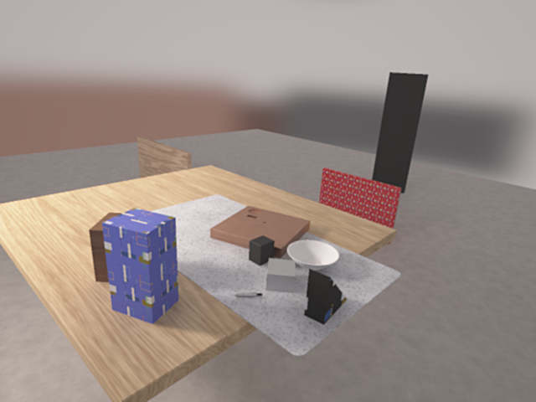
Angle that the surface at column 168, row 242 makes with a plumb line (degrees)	0
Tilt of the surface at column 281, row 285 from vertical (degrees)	0
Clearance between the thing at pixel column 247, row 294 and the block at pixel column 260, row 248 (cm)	10.5
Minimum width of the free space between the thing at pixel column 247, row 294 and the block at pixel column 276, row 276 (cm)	1.9
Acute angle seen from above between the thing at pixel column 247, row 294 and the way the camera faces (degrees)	82
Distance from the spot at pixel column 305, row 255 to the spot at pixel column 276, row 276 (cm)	15.7
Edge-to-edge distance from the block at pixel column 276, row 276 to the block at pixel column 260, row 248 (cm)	3.3
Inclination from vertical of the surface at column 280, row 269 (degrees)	90
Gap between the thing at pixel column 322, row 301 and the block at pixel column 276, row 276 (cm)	5.1
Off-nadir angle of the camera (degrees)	70
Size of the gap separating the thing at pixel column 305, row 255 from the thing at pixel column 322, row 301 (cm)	5.5
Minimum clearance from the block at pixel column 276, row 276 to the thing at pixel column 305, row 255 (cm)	1.0
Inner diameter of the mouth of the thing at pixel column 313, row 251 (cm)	11.1
